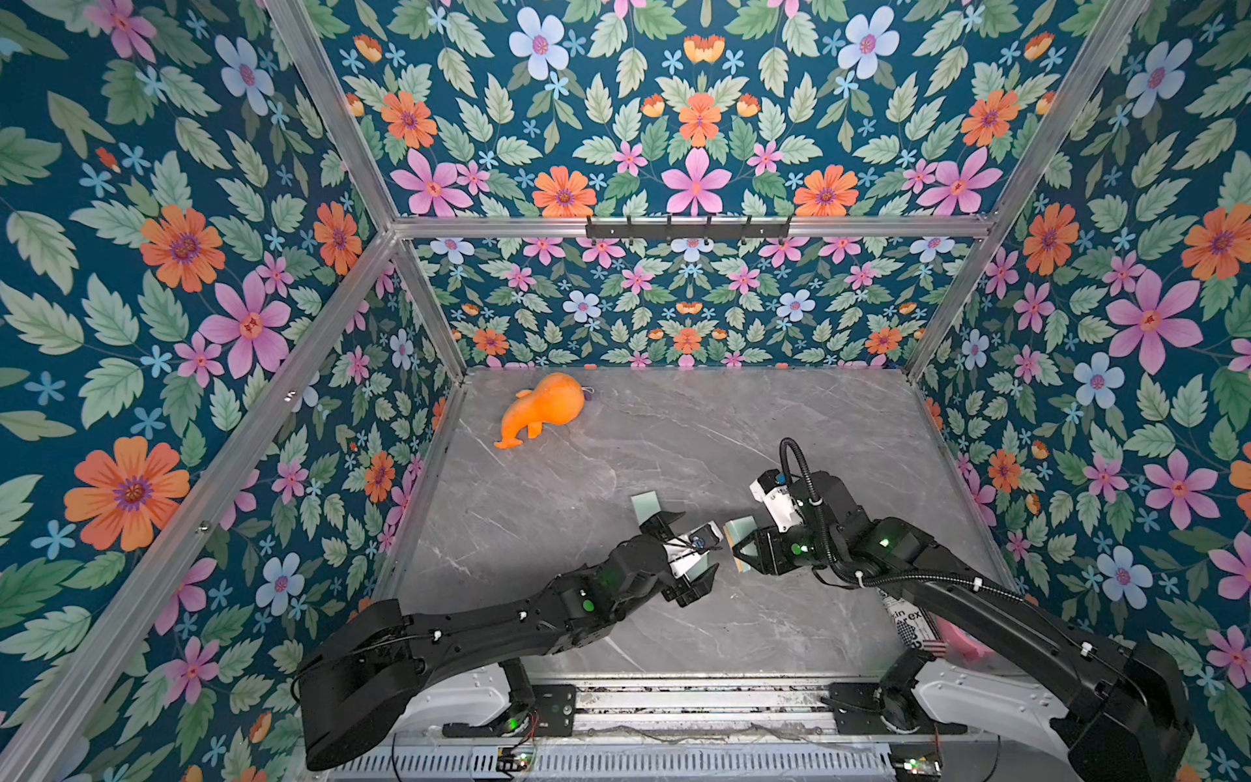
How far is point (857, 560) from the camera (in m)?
0.565
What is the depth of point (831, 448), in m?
1.090
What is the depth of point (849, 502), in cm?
60.5
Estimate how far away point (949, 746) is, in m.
0.725
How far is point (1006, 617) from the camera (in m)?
0.467
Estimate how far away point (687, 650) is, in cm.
81.3
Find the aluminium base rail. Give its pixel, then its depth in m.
(743, 711), 0.764 m
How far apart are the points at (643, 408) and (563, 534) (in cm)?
35.9
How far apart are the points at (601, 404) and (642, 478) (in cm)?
23.4
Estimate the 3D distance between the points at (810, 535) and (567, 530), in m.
0.496
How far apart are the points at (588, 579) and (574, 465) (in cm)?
42.8
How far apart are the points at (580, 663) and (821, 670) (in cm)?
40.7
